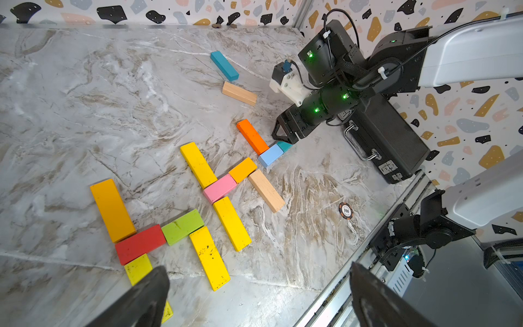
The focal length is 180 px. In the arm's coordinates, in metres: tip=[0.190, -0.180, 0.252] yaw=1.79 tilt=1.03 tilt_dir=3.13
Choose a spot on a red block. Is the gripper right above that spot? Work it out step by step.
Red block: pixel (139, 244)
Where the gripper would land: (204, 279)
Offset right in the image ≈ -0.099 m
Offset up in the image ≈ 0.042 m
Image right, in the arm's axes = (cos(yaw), sin(yaw)) = (cos(1.79), sin(1.79)) = (-0.217, 0.976)
Image up, in the arm's axes = (-sin(yaw), cos(yaw)) = (-0.976, -0.217)
Move = offset right * image right + offset up * image up = -0.099 * (-0.217, 0.976) + 0.042 * (-0.976, -0.217) = (-0.020, -0.106) m
New position = tip + move = (0.190, -0.180) + (-0.020, -0.106) = (0.170, -0.286) m
Distance to move = sqrt((-0.020)^2 + (-0.106)^2) = 0.108 m
Lined up (within 0.02 m)? 0.108 >= 0.02, so no
